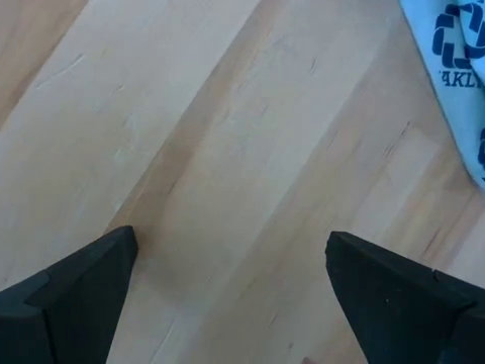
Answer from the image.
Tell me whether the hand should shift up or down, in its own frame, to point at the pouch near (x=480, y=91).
Up.
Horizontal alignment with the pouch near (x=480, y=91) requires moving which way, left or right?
Right.
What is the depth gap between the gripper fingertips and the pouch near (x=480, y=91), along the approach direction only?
About 3.2 cm.
